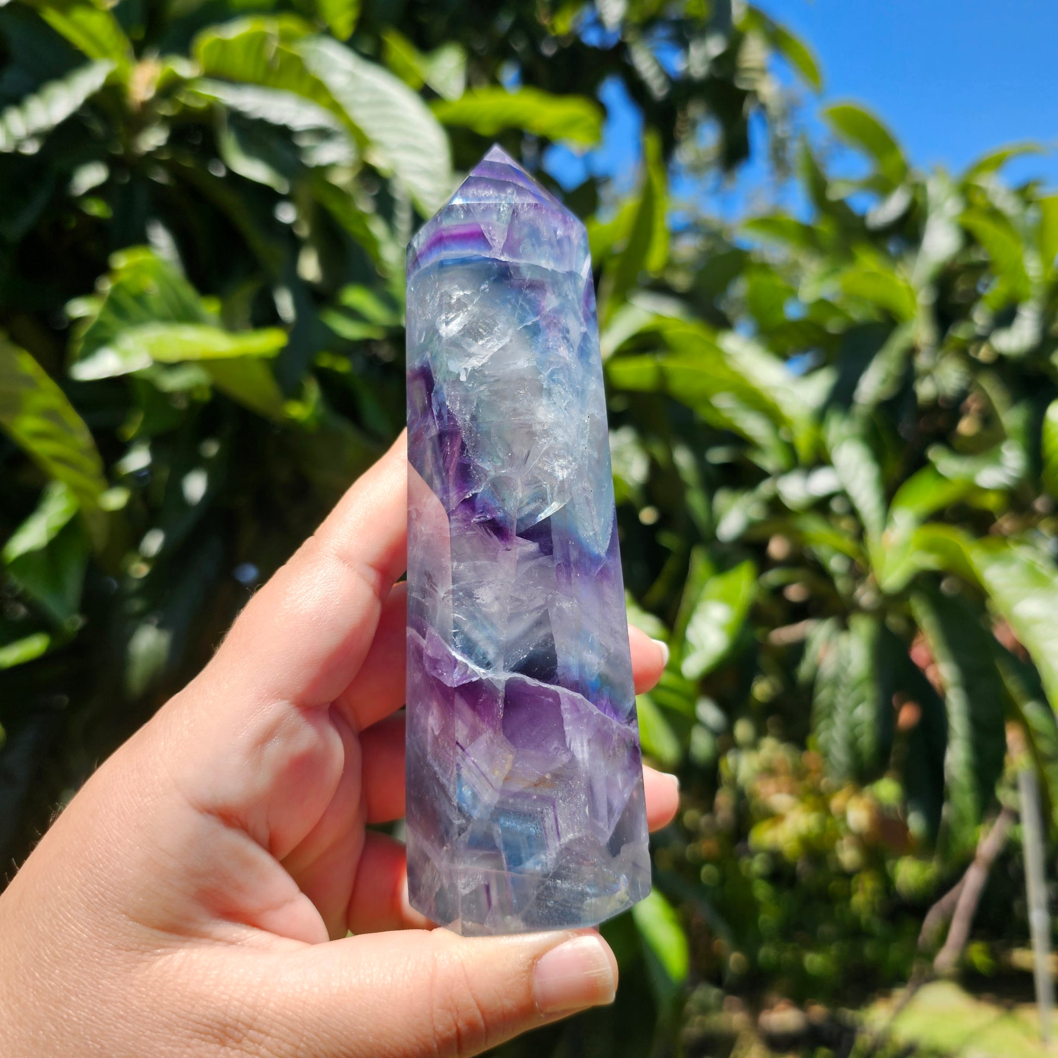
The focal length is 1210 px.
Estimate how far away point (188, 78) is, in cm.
26.1
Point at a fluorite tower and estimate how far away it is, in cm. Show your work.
Location: (513, 576)
Opposite edges: (497, 147), (529, 925)
Size in the image = sqrt((529 - 497)**2 + (925 - 147)**2) = 779 px
Physical size ~ 12.8 cm
Depth = focal length * physical size / size in the image = 1210 * 12.8 / 779 = 19.9 cm
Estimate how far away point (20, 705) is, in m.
0.252
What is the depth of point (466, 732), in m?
0.192
